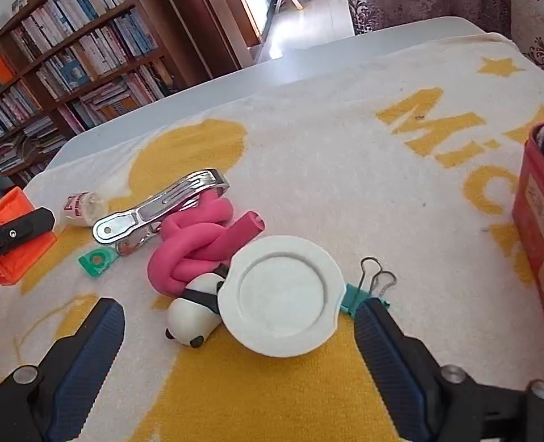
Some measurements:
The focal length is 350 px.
1. Checking: how far is point (320,420) from my camera right now in m?
0.150
2. Give me the difference in range between point (321,88) and point (22,324), the first being farther. Measure in m.
0.102
3. What's the camera's distance to point (84,8) in m?
1.117
4. Distance of point (333,7) from camera < 2 meters?
no
5. Depth reading at point (17,275) in m?
0.195
6. I'm wondering how far point (333,7) is from point (84,8). Measure in m.
2.333
7. please estimate depth for point (159,71)
Measure in m.
1.354
